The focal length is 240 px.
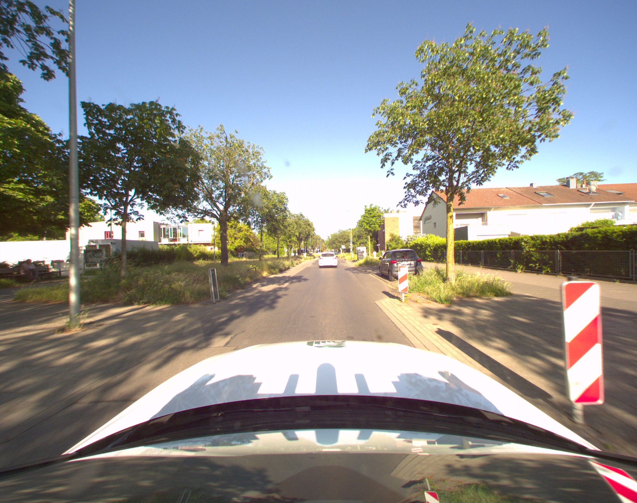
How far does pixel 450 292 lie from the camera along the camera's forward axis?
7.30 meters

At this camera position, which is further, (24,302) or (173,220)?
(173,220)

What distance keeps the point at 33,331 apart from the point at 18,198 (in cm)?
1048

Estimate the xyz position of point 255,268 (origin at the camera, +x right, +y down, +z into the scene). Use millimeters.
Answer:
(-4619, 1265, 16386)

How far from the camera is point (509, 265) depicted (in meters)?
13.3

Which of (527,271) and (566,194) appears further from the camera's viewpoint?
(566,194)

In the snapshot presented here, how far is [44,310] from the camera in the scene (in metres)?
6.24

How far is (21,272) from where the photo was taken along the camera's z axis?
12.5m

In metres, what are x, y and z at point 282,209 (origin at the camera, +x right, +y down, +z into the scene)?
(-4.33, -4.20, 25.20)

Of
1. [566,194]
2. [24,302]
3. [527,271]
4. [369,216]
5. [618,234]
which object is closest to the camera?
[24,302]

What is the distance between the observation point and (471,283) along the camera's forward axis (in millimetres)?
7649

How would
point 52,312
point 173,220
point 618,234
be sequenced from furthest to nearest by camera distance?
point 173,220 → point 618,234 → point 52,312

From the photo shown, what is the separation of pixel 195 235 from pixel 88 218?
1480 inches

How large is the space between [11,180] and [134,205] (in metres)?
9.72

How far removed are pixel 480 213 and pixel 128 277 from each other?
1302 inches

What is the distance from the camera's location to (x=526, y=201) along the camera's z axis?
90.1ft

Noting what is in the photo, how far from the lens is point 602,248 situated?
8.78m

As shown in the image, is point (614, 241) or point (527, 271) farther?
point (527, 271)

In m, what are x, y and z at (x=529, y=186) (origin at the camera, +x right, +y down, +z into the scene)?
(27.62, -8.38, 31.80)

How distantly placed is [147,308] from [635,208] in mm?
48439

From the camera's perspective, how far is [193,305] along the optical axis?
7.19 metres

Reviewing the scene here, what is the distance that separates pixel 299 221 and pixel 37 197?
3810cm

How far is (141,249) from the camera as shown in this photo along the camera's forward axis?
2131 centimetres
